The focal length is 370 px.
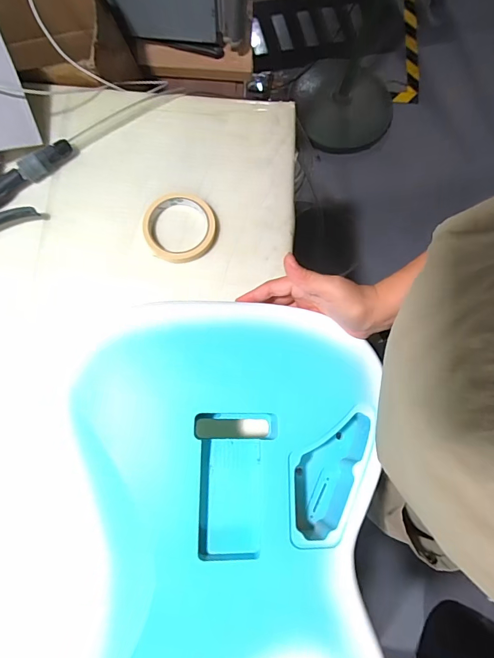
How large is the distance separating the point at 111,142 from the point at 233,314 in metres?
0.345

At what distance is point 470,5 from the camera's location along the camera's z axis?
53.30 inches

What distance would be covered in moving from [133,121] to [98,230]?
17.3cm

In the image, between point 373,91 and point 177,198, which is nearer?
point 177,198

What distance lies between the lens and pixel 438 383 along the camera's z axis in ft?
0.664

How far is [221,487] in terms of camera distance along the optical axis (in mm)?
352

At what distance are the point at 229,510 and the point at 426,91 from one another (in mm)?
1619

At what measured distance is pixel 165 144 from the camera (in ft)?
1.733

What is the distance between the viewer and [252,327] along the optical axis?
373mm

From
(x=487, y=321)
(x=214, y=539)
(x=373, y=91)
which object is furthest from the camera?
(x=373, y=91)

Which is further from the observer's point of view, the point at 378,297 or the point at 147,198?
the point at 147,198

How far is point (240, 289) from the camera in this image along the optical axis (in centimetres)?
48.7

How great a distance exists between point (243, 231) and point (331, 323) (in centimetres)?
19.8

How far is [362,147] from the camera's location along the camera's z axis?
133.5 cm

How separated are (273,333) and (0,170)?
1.457 feet

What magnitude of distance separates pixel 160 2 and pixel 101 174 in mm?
384

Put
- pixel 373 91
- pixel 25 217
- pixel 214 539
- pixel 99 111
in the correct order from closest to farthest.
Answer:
pixel 214 539, pixel 25 217, pixel 99 111, pixel 373 91

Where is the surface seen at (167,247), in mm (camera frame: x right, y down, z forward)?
(-106, -109, 493)

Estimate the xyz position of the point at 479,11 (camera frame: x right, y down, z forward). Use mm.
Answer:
(847, -1155, 1345)

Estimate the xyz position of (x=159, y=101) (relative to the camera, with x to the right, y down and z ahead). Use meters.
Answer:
(-0.128, -0.334, 0.543)

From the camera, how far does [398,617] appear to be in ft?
3.656

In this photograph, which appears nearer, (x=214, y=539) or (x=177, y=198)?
(x=214, y=539)

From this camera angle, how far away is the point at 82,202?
1.671ft
